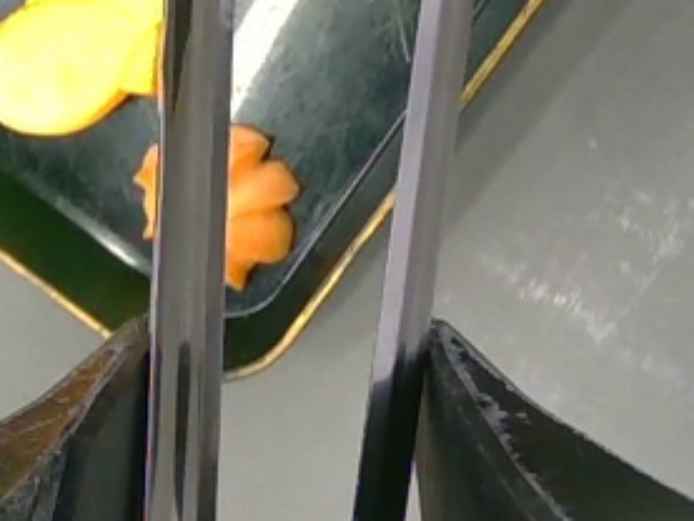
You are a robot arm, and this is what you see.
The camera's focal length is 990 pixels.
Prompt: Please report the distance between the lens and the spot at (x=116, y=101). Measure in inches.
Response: Estimated at 9.4 in.

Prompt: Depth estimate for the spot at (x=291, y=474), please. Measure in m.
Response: The camera is 0.285 m from the spot at (x=291, y=474).

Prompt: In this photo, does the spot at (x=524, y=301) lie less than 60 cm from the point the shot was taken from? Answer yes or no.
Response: yes

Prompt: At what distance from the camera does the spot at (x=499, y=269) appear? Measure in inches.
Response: Looks like 9.8 in.

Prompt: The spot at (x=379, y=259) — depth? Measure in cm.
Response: About 25.6 cm.

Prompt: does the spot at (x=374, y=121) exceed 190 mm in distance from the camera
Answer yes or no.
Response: yes

